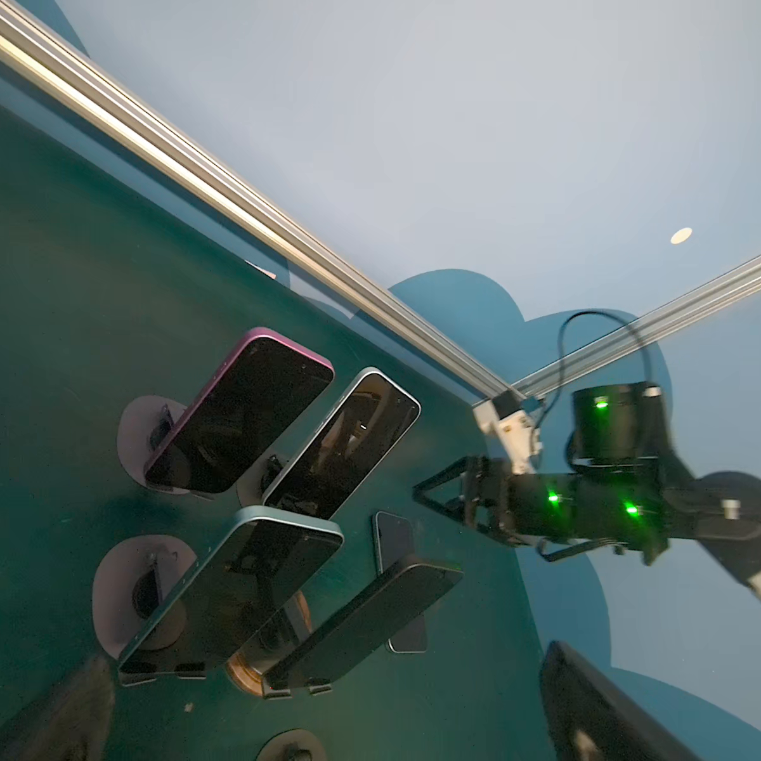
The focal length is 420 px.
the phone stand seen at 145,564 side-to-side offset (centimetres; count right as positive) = -12.9
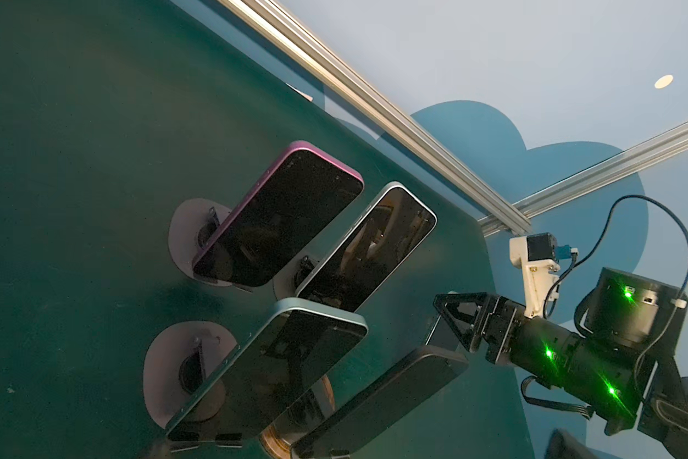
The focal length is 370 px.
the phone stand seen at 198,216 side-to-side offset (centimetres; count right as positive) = -14.9
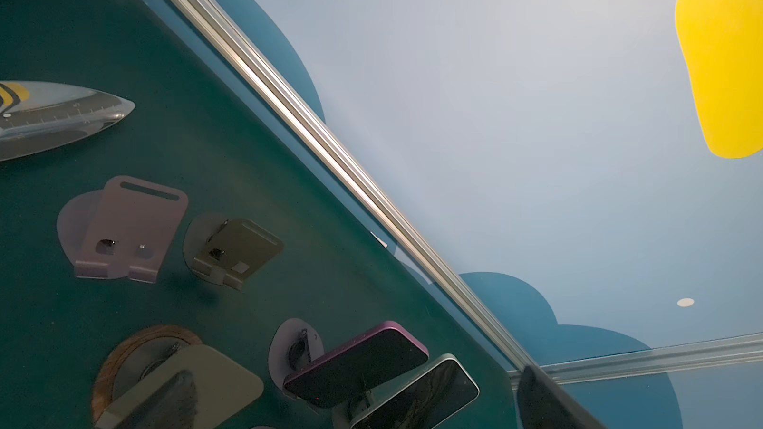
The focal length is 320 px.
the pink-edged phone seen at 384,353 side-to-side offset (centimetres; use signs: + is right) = 2.8
